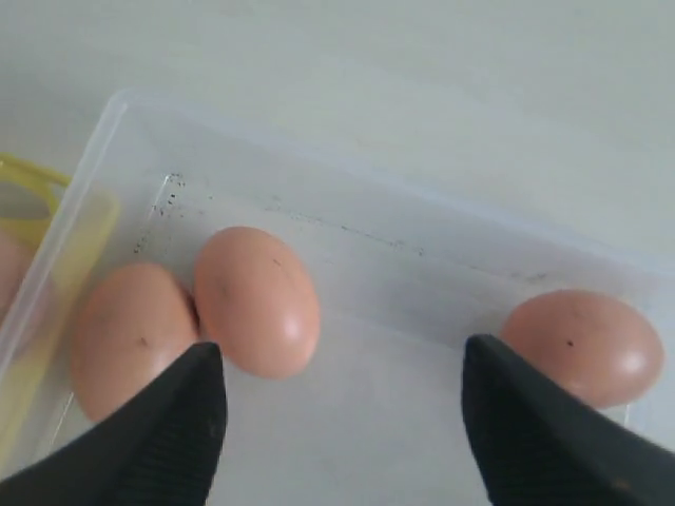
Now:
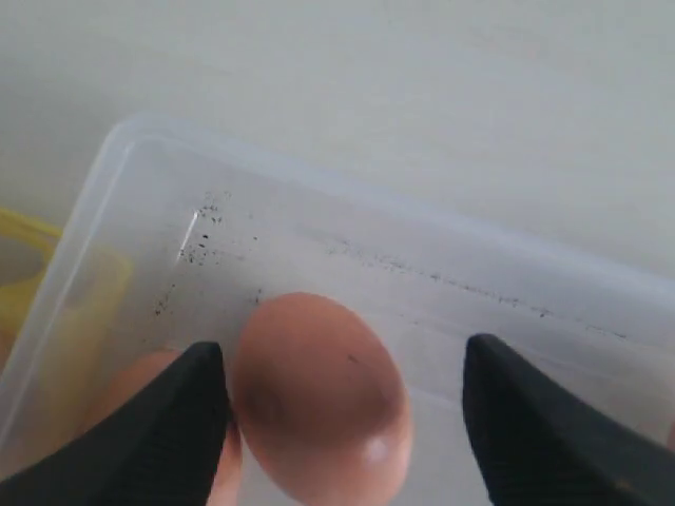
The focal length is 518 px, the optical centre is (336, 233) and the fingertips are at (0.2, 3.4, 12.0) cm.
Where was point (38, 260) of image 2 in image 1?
[44, 201]
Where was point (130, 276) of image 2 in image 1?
[118, 217]
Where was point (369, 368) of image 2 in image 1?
[289, 270]
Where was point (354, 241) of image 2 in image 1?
[285, 201]
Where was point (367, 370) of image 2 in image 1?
[288, 271]
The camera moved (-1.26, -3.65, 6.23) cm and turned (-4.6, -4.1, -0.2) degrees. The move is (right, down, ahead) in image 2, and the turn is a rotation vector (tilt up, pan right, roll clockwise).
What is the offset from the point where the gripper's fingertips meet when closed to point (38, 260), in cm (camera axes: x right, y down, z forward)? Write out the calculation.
Match in image 1: (44, 201)
Lens distortion: small
With the camera's turn undone = (44, 201) rotated by (4.6, 4.1, 0.2) degrees = (89, 160)
Shift in y = 160 - 260 = -100 px
Pixels from centre = 160 - 233 = -73 px
Depth = (focal length * move down - pixels from centre * move ahead) / shift = (518 * (-3.65) - (-73) * 6.23) / (-100) = (-1890.7 - (-454.79)) / (-100) = -1435.91 / (-100) = 14.4 cm
Right of the camera = (x - centre x) * depth / focal length = (38 - 336) * 14.4 / 518 = -8.3 cm
Down from the camera = (y - centre y) * depth / focal length = (260 - 233) * 14.4 / 518 = 0.8 cm
Offset = (right, down, depth) - fingertips = (-8.3, 0.8, 14.4) - (0.2, 3.4, 12.0) = (-8.5, -2.6, 2.4) cm
Would closing now pinch that exact spot? no
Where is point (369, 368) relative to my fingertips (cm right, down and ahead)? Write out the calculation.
Match in image 1: (289, 270)
Lens distortion: small
With the camera's turn undone = (289, 270) rotated by (4.6, 4.1, 0.2) degrees = (326, 228)
Shift in y = 228 - 368 = -140 px
Pixels from centre = 228 - 233 = -5 px
Depth = (focal length * move down - pixels from centre * move ahead) / shift = (518 * (-3.65) - (-5) * 6.23) / (-140) = (-1890.7 - (-31.15)) / (-140) = -1859.55 / (-140) = 13.3 cm
Right of the camera = (x - centre x) * depth / focal length = (369 - 336) * 13.3 / 518 = 0.8 cm
Down from the camera = (y - centre y) * depth / focal length = (368 - 233) * 13.3 / 518 = 3.5 cm
Offset = (right, down, depth) - fingertips = (0.8, 3.5, 13.3) - (0.2, 3.4, 12.0) = (0.6, 0.1, 1.3) cm
Would closing now pinch that exact spot? maybe
